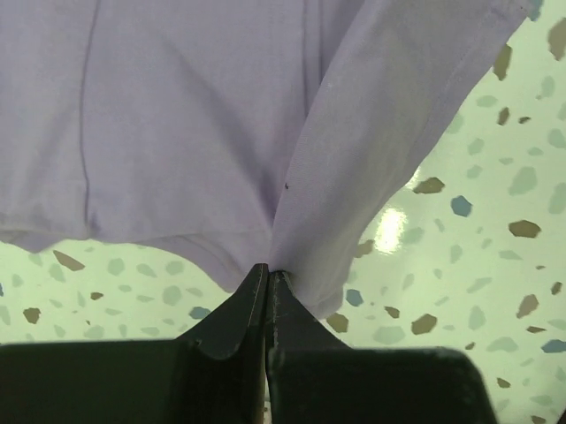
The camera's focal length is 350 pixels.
**Question:** What's the range from the camera to the spot at 501,377?
a: 16cm b: 27cm
**Answer:** b

**Question:** From the camera, how far is the spot at 256,342?
a: 7cm b: 16cm
**Answer:** a

**Question:** Find the distance between the spot at 496,117 and the camera.
a: 34cm b: 21cm c: 13cm
**Answer:** b

**Question:** How far does the spot at 6,109 lie from the point of view of this shot?
a: 40cm b: 24cm
**Answer:** b

**Question:** Depth of the spot at 241,54 from the viewer?
a: 10cm b: 14cm c: 21cm
**Answer:** c

**Question:** From the viewpoint of this shot, is the spot at 528,150 under 10cm away?
a: Yes b: No
**Answer:** b

